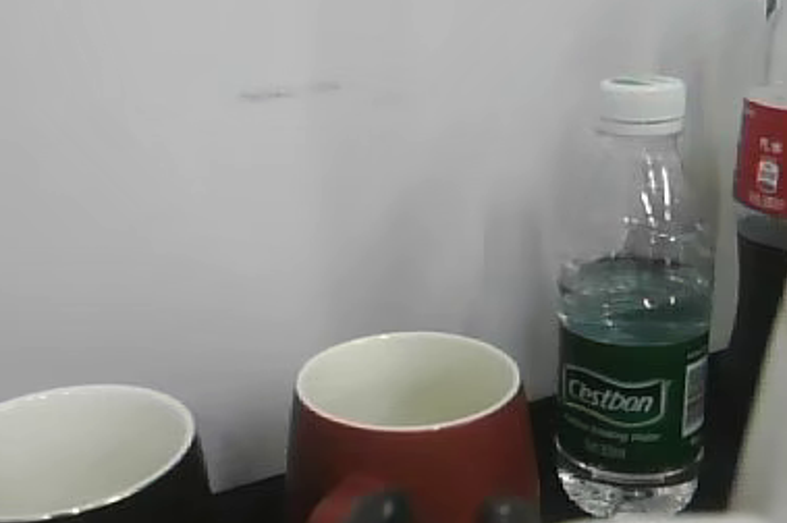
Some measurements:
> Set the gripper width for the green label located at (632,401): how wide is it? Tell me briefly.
It measures about 4.9cm.
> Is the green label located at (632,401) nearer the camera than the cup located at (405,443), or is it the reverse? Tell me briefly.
The cup, I think.
